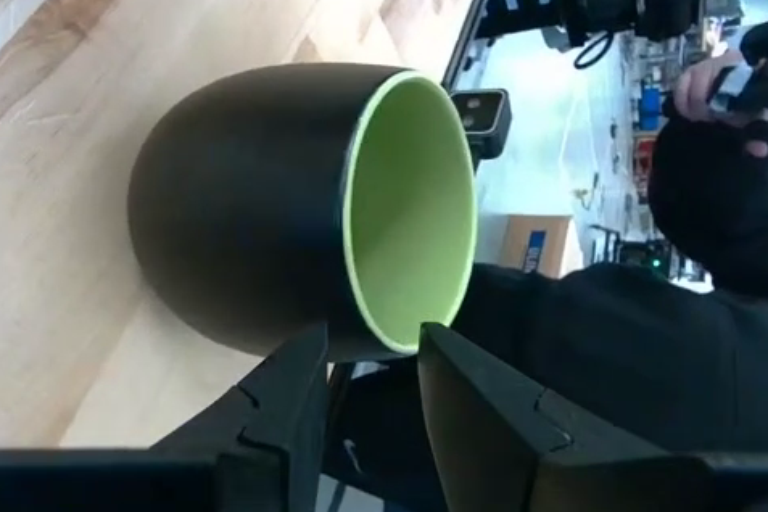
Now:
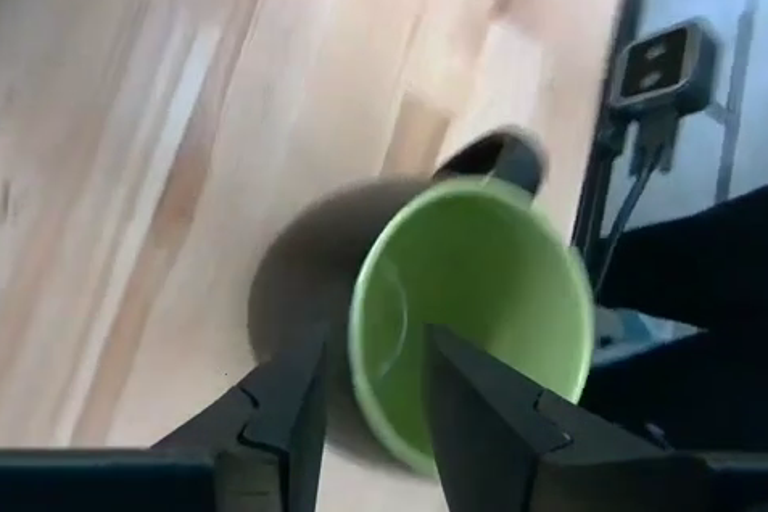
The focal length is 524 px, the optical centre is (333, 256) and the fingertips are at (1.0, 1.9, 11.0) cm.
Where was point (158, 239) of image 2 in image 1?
[38, 40]
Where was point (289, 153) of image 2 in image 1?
[197, 32]
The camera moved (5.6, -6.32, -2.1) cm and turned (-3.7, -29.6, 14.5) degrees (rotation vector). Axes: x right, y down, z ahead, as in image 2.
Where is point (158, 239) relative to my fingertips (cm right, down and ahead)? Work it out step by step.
In image 1: (38, 40)
Lens distortion: small
Without the rotation = (38, 40) rotated by (3.7, 29.6, -14.5) degrees = (289, 75)
Parallax in y = 75 − 239 = -164 px
Pixels from centre = 75 − 256 = -181 px
Depth = (focal length × move down − pixels from centre × move ahead) ÷ parallax = (524 × (-6.32) − (-181) × (-2.1)) ÷ (-164) = (-3311.68 − 380.1) ÷ (-164) = -3691.78 ÷ (-164) = 22.5 cm
Right of the camera = (x − centre x) × depth ÷ focal length = (158 − 333) × 22.5 ÷ 524 = -7.5 cm
Down from the camera = (y − centre y) × depth ÷ focal length = (239 − 256) × 22.5 ÷ 524 = -0.7 cm
From the fingertips = (right, down, depth) − fingertips = (-7.5, -0.7, 22.5) − (1.0, 1.9, 11.0) = (-8.5, -2.6, 11.5) cm
Between the fingers? no
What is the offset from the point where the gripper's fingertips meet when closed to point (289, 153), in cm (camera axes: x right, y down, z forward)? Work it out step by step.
In image 1: (197, 32)
Lens distortion: small
Without the rotation = (197, 32) rotated by (3.7, 29.6, -14.5) degrees = (414, 4)
Parallax in y = 4 − 153 = -149 px
Pixels from centre = 4 − 256 = -252 px
Depth = (focal length × move down − pixels from centre × move ahead) ÷ parallax = (524 × (-6.32) − (-252) × (-2.1)) ÷ (-149) = (-3311.68 − 529.2) ÷ (-149) = -3840.88 ÷ (-149) = 25.8 cm
Right of the camera = (x − centre x) × depth ÷ focal length = (289 − 333) × 25.8 ÷ 524 = -2.2 cm
Down from the camera = (y − centre y) × depth ÷ focal length = (153 − 256) × 25.8 ÷ 524 = -5.1 cm
From the fingertips = (right, down, depth) − fingertips = (-2.2, -5.1, 25.8) − (1.0, 1.9, 11.0) = (-3.2, -7.0, 14.8) cm
Between the fingers? no
